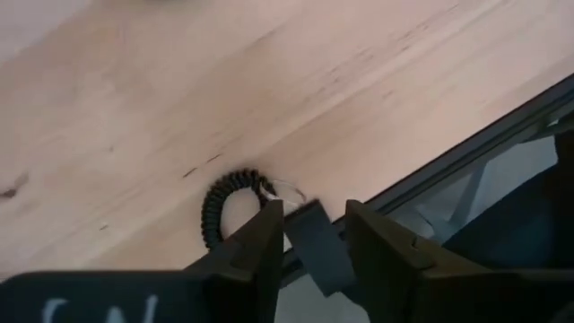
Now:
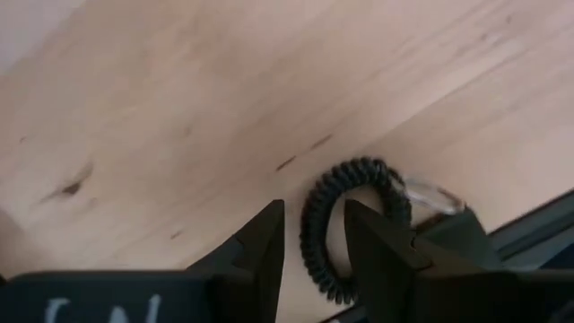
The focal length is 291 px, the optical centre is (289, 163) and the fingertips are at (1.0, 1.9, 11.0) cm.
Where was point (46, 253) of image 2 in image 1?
out of view
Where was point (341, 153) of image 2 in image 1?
[228, 166]
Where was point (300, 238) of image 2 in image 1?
[201, 226]
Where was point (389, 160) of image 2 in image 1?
[261, 170]
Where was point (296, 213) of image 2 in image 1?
[197, 208]
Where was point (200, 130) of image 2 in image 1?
[120, 149]
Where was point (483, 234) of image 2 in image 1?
[329, 223]
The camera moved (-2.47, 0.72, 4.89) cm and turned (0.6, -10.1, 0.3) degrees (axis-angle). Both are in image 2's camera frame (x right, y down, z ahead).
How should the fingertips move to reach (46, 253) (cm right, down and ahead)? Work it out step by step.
In image 1: out of view, so can't triangulate
Depth by eye ≈ 12.0 cm
Right of the camera ≈ -10.2 cm
Down from the camera ≈ 3.7 cm
From the fingertips = (right, down, depth) - fingertips = (-10.2, 3.7, 12.0) - (1.0, 1.9, 11.0) = (-11.2, 1.8, 1.0) cm
Would the fingertips close on that exact spot? no
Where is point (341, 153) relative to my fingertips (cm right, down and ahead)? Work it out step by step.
In image 1: (228, 166)
Lens distortion: small
Corrected for the turn = (228, 166) rotated by (-0.6, 10.1, -0.3) degrees = (280, 169)
Disparity in x = 280 - 341 = -61 px
Pixels from centre = 280 - 289 = -9 px
Depth = (focal length * move right - pixels from centre * move ahead) / disparity = (291 * (-2.47) - (-9) * 4.89) / (-61) = (-718.77 - (-44.01)) / (-61) = -674.76 / (-61) = 11.1 cm
Right of the camera = (x - centre x) * depth / focal length = (341 - 289) * 11.1 / 291 = 2.0 cm
Down from the camera = (y - centre y) * depth / focal length = (153 - 163) * 11.1 / 291 = -0.4 cm
From the fingertips = (right, down, depth) - fingertips = (2.0, -0.4, 11.1) - (1.0, 1.9, 11.0) = (1.0, -2.3, 0.1) cm
Would the fingertips close on that exact spot? no
